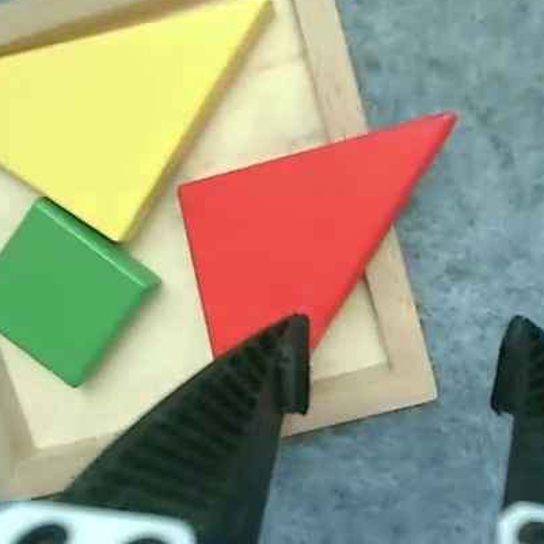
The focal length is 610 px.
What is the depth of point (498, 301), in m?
0.155
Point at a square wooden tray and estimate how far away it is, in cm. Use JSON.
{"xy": [38, 428], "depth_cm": 16.6}
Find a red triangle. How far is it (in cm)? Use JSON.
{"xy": [285, 231], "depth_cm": 14.4}
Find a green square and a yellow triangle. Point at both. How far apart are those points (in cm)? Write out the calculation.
Green square: pixel (61, 289), depth ≈ 15.1 cm
Yellow triangle: pixel (92, 117), depth ≈ 14.5 cm
Gap across the image ≈ 4.3 cm
Depth gap = 15.1 - 14.5 = 0.6 cm
Distance = √(gap across the image² + depth gap²) = √(4.3² + 0.6²) = 4.3 cm
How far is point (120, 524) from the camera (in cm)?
7.4
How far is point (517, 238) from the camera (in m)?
0.153
